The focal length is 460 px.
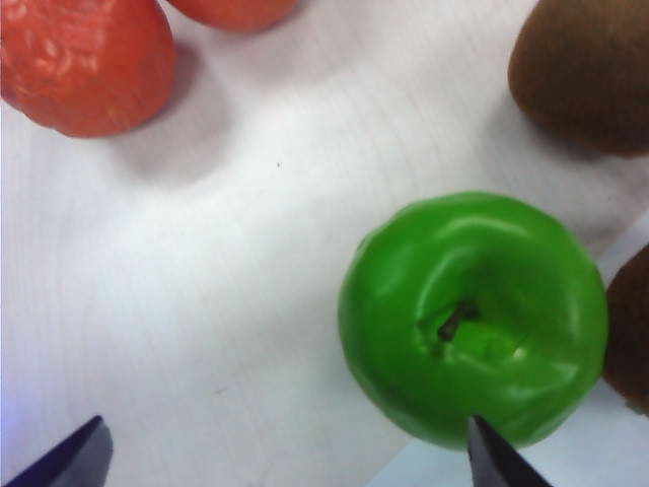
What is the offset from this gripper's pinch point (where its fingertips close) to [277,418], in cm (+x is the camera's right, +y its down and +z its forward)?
(-1.4, 3.9, 10.3)

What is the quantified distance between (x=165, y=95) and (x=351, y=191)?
0.313ft

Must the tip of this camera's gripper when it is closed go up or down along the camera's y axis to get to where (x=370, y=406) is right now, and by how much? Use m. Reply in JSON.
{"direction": "down", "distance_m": 0.031}

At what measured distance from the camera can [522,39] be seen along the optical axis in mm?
175

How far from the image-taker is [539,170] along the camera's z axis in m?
0.198

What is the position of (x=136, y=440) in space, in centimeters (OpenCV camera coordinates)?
(-8.7, 8.9, 20.9)

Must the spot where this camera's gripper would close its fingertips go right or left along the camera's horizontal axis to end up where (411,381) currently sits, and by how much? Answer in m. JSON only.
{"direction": "right", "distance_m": 0.031}

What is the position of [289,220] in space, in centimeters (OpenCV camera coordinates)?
(-1.9, -1.0, 21.4)

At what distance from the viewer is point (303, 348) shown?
0.664 feet

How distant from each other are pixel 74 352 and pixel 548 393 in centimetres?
20.6

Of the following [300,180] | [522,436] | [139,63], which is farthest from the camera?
[300,180]

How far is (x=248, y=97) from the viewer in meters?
0.230

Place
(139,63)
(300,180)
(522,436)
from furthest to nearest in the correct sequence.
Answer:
(300,180) → (139,63) → (522,436)

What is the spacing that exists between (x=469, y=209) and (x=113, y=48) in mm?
149

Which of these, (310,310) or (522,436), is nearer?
(522,436)

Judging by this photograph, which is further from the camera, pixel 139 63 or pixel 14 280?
pixel 14 280

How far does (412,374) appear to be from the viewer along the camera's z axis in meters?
0.126

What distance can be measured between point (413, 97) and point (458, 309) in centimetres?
12.2

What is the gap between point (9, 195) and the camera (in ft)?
0.808

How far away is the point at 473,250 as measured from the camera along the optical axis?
0.129 m

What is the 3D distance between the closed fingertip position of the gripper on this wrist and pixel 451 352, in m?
0.050

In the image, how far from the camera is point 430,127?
0.689 ft

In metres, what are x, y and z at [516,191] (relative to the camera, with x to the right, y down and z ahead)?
(0.080, -0.022, 0.198)

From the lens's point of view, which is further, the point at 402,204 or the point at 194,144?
the point at 194,144

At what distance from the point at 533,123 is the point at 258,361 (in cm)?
16.0

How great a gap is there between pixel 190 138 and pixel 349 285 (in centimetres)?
13.6

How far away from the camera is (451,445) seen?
0.444 feet
